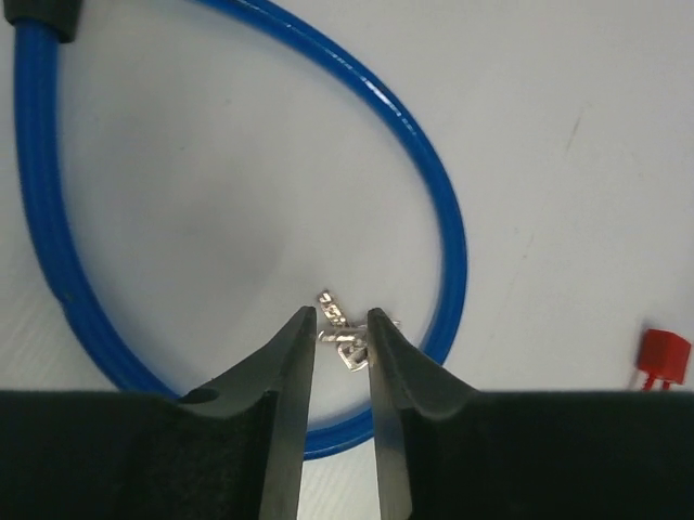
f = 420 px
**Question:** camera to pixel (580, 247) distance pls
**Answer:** about 10.6 inches

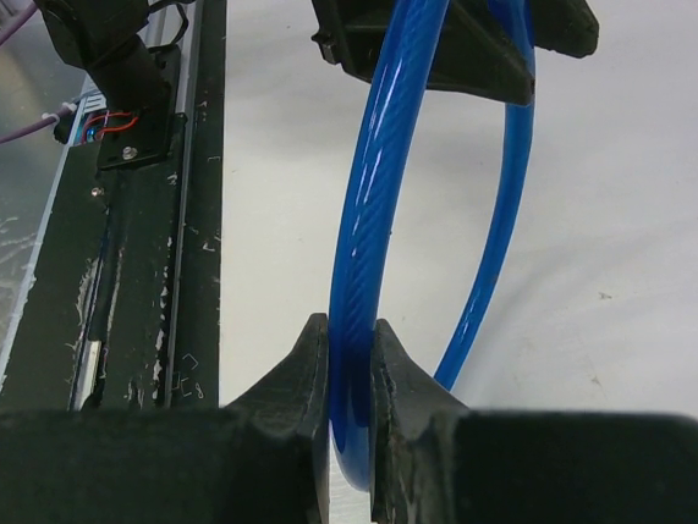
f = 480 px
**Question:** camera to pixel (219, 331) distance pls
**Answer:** about 14.3 inches

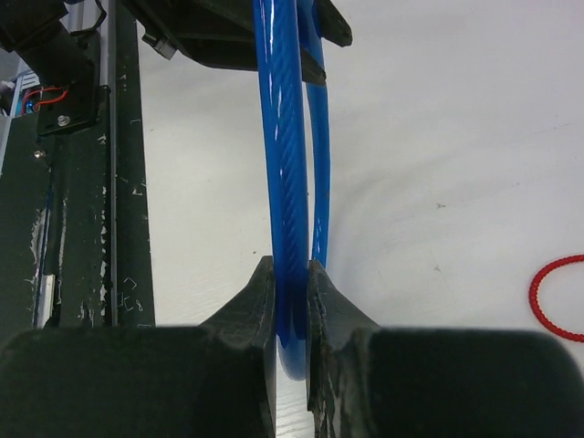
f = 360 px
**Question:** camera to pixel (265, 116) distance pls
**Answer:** about 3.9 inches

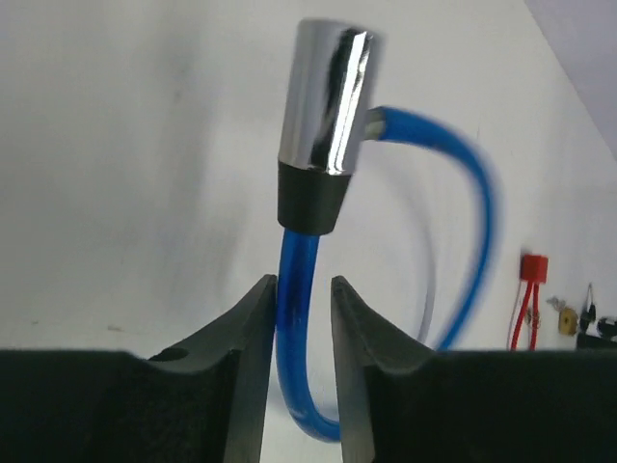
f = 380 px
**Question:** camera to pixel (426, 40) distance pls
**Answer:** about 11.6 inches

